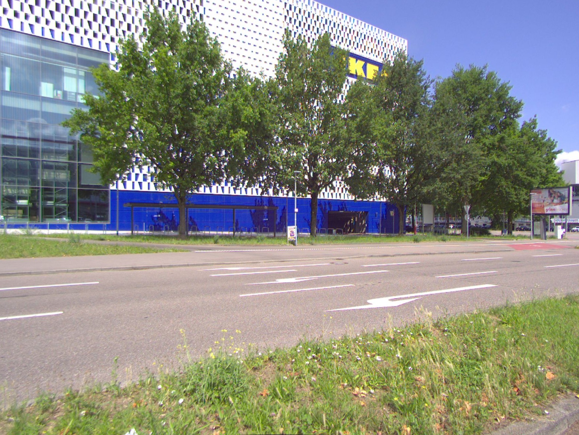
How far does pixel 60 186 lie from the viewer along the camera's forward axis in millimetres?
30571

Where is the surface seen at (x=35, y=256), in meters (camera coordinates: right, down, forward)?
(-10.09, 1.48, 13.91)

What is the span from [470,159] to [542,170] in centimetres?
1745

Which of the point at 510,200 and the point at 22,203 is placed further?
the point at 510,200

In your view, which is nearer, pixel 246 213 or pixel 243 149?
pixel 243 149

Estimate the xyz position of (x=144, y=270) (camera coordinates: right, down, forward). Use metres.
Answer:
(-4.93, 1.73, 11.96)

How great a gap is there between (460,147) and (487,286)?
27422mm

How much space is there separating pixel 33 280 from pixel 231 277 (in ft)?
17.9

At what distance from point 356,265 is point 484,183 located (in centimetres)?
3663

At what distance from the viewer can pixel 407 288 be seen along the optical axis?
7977mm

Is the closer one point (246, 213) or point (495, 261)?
point (495, 261)

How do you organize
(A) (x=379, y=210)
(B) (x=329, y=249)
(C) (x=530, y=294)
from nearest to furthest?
(C) (x=530, y=294) → (B) (x=329, y=249) → (A) (x=379, y=210)

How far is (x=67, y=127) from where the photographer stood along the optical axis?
2174 centimetres

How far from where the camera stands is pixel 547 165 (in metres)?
46.8

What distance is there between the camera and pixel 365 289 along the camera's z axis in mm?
7859

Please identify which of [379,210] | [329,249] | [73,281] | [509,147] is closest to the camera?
[73,281]

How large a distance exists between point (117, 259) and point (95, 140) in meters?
11.8

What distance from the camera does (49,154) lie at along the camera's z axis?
31.9 m

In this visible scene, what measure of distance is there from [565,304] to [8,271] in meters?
14.0

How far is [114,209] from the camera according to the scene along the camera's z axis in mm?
32942

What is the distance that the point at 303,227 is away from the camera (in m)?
45.4

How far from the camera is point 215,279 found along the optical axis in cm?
920

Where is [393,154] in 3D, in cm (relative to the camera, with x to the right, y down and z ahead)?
(939, -544, 3256)
